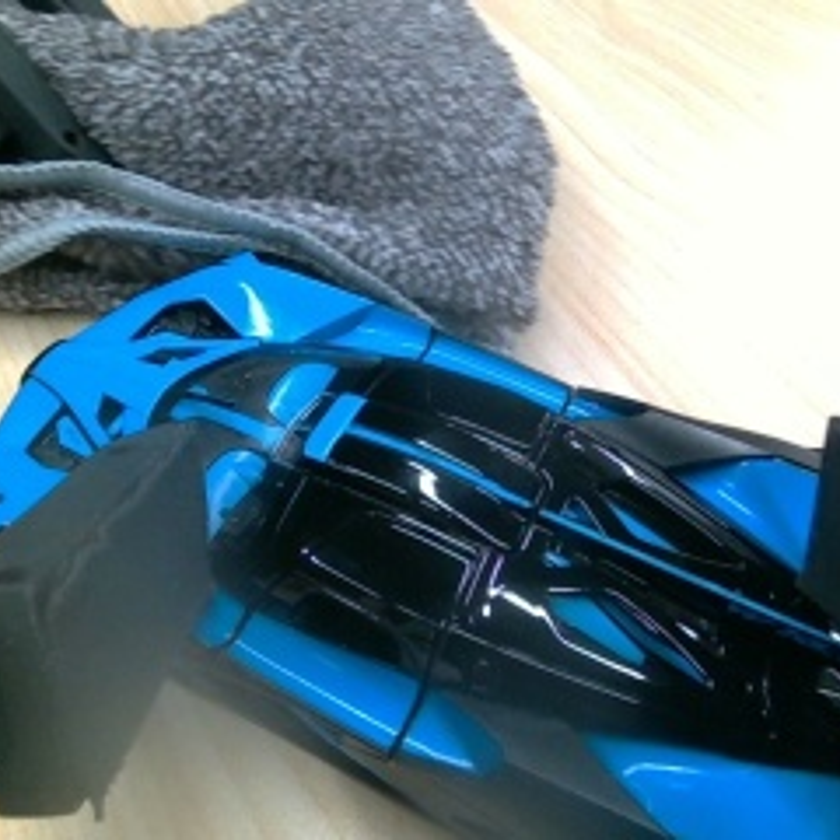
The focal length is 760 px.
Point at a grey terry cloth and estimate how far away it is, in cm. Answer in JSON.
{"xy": [316, 127], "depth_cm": 13.8}
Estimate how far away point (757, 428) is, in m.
0.15
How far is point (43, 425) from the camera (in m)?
0.11
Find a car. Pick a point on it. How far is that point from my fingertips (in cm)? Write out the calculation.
Where the fingertips would meet: pixel (503, 463), depth ≈ 11.2 cm
Car: pixel (502, 600), depth ≈ 8.1 cm
Forward = object depth − fingertip depth = 8.1 − 11.2 = -3.1 cm
Right of the fingertips ≈ -0.3 cm
Down from the fingertips ≈ 1.3 cm
Total distance = √(forward² + right² + down²) = √((-3.1)² + (-0.3)² + 1.3²) = 3.4 cm
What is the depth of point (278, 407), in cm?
10.3
